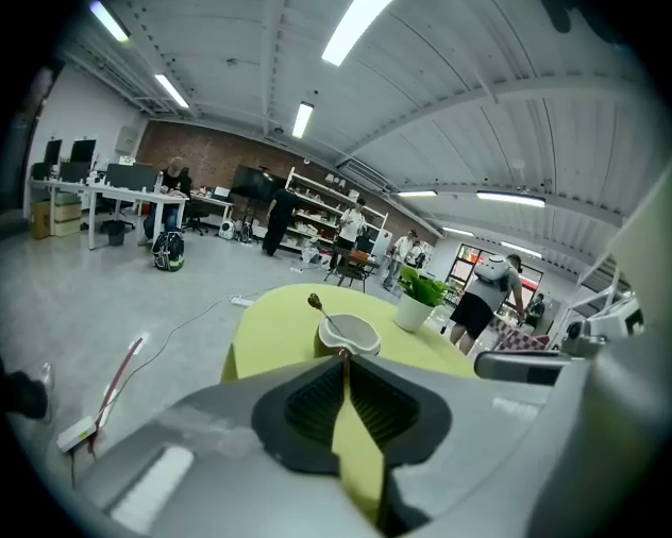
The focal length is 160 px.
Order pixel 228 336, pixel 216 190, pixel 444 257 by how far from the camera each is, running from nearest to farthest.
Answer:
pixel 228 336 → pixel 216 190 → pixel 444 257

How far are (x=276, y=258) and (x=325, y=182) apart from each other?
2441 mm

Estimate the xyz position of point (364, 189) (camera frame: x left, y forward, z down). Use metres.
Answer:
(-0.815, 4.372, -2.323)

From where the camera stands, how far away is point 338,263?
120.58 inches

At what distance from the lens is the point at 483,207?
280.4 cm

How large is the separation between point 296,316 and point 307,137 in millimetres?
4152

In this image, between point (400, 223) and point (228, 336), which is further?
point (400, 223)

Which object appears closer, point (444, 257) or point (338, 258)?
point (338, 258)

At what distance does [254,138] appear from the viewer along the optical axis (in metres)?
3.11

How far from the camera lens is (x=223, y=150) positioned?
3012 millimetres

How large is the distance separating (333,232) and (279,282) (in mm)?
2461

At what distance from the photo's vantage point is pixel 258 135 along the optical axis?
3113mm

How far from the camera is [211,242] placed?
99.51 inches

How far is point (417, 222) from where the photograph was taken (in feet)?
16.73

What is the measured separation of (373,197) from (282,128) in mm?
3050

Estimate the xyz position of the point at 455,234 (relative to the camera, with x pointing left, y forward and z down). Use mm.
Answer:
(-3954, 4513, -1165)

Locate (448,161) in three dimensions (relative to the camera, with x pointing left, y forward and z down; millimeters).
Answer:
(-1962, 2162, -1920)

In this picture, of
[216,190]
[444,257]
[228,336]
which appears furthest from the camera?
[444,257]

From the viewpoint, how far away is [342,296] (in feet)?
1.75

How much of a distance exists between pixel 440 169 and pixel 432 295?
3.42m

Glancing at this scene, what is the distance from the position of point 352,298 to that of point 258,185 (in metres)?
4.05

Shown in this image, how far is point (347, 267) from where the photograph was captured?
251.9cm
